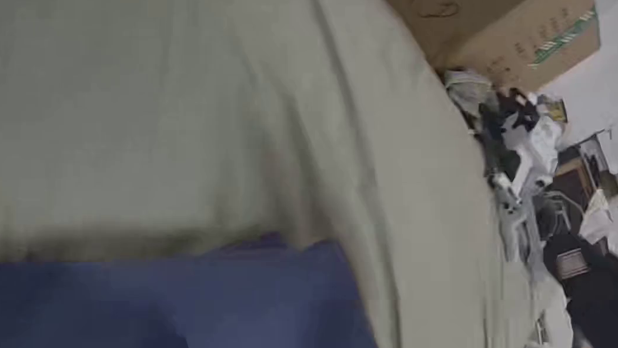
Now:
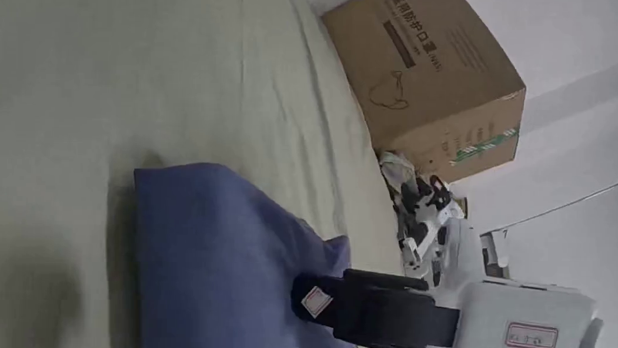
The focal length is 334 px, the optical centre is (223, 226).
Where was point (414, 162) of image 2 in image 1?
[488, 74]
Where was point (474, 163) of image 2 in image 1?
[558, 61]
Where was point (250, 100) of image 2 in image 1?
[179, 88]
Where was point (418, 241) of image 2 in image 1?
[511, 175]
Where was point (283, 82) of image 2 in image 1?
[252, 35]
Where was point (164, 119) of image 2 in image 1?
[15, 188]
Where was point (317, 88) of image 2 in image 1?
[325, 21]
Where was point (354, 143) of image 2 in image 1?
[399, 74]
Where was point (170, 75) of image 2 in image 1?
[28, 120]
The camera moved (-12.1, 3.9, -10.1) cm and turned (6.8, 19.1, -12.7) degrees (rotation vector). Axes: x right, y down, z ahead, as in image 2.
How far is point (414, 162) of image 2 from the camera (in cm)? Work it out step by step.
Same point in image 1: (488, 74)
Lens distortion: too large to triangulate
Depth ~ 94.8 cm
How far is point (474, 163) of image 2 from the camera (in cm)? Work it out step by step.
Same point in image 1: (558, 61)
Lens distortion: too large to triangulate
Depth ~ 97.4 cm
